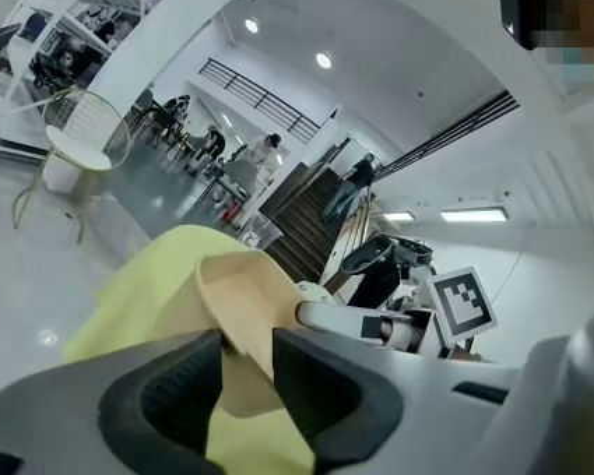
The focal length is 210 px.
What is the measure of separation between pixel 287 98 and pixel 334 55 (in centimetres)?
207.0

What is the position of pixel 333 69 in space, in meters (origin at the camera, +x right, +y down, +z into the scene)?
(1.365, -5.116, 5.564)

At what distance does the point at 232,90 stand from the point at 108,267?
7500 millimetres

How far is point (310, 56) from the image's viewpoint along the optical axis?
5.479 m

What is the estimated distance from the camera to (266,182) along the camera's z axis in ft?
9.577

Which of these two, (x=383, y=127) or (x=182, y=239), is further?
(x=383, y=127)

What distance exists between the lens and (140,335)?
0.642 ft

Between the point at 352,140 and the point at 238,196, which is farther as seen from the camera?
the point at 352,140

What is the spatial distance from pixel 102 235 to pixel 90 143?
65.3 cm

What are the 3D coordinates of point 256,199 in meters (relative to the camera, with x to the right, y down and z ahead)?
(-0.544, -0.529, 2.821)

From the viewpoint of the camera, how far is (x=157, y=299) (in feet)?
0.687

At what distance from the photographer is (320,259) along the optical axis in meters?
3.605

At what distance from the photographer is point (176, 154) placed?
3.812m

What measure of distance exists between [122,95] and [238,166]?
136.5cm

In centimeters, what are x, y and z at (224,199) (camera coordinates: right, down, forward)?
(-105.0, -56.8, 292.2)

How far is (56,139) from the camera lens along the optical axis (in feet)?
1.729

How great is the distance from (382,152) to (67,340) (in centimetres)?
792.9

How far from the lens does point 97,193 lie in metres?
0.944

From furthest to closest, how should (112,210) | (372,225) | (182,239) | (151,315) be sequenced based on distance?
(372,225) → (112,210) → (182,239) → (151,315)

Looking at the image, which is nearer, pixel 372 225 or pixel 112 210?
pixel 112 210

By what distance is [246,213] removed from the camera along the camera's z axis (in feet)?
9.205

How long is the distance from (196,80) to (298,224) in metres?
6.633

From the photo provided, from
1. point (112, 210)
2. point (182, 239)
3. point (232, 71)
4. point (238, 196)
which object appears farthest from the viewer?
point (232, 71)
